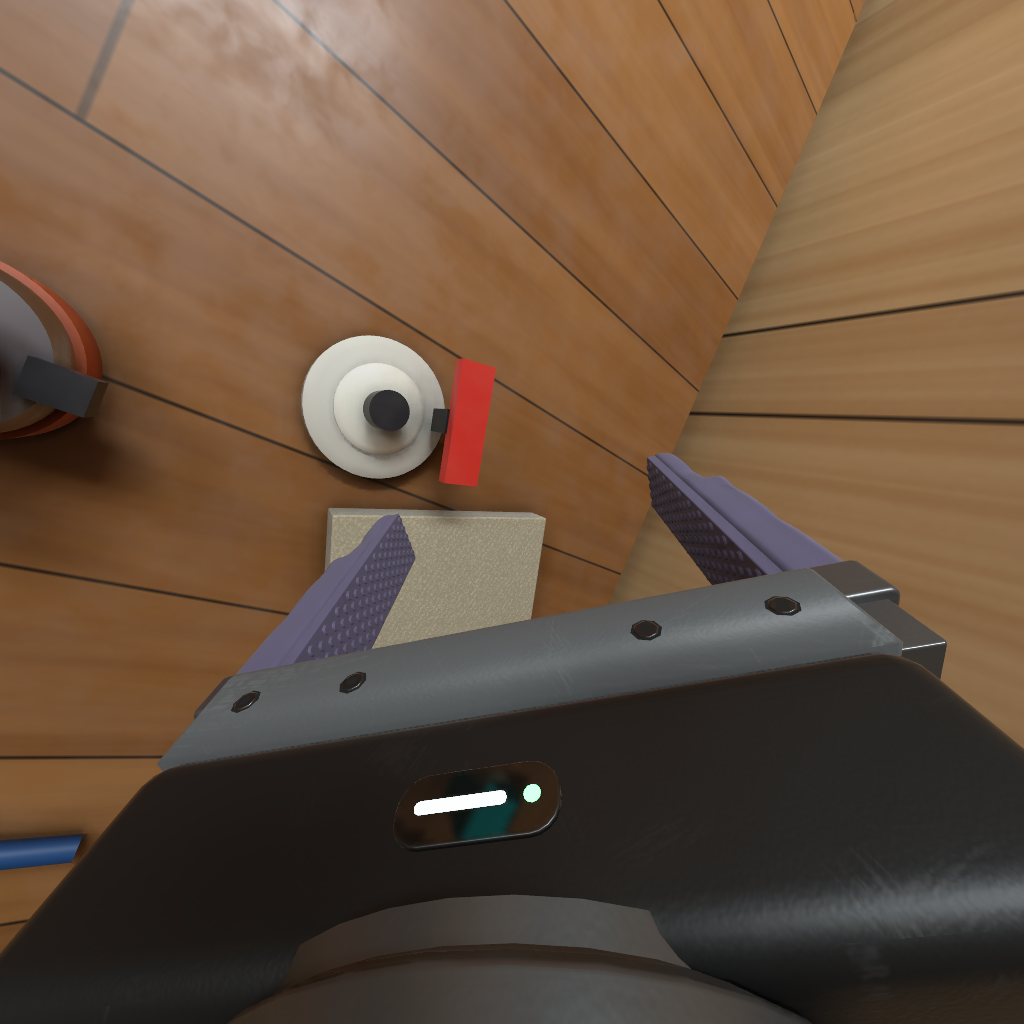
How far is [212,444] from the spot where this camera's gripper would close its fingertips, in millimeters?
274

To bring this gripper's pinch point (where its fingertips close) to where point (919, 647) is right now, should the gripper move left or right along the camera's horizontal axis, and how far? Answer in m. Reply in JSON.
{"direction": "right", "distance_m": 0.058}

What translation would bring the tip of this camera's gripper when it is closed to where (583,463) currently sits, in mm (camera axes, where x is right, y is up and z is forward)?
(82, 59, 321)

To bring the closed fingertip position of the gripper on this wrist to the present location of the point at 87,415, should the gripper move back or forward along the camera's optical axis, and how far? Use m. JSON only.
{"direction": "forward", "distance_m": 0.053}

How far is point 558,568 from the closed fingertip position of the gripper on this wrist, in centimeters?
35.0

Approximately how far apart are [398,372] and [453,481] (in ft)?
0.343

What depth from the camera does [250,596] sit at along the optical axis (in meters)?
0.353

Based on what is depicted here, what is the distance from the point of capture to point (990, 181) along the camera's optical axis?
0.473 metres

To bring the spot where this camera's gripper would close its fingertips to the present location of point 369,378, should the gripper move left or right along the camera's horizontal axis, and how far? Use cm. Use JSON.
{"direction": "left", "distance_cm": 12.2}

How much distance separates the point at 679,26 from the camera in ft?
1.443

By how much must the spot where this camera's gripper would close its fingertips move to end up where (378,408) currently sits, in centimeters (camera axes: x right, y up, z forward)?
(-11.1, 8.1, 14.0)

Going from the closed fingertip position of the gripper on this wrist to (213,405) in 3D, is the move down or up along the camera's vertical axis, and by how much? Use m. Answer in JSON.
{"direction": "up", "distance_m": 0.079}

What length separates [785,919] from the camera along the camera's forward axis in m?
0.033

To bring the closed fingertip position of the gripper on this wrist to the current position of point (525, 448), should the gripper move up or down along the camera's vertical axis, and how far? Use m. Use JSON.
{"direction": "up", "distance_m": 0.070}

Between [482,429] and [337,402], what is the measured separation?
118 mm

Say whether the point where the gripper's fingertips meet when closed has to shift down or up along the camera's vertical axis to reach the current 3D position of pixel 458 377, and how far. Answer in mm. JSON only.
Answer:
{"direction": "up", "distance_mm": 107}

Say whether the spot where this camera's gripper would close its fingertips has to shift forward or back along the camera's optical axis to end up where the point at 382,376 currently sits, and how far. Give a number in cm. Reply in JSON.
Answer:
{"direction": "forward", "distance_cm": 15.9}

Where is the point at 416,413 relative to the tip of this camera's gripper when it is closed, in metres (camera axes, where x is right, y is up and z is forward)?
(-0.090, 0.086, 0.180)

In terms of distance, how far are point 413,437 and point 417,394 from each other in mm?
37

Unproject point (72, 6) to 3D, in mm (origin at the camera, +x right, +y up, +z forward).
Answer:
(-253, 291, 239)
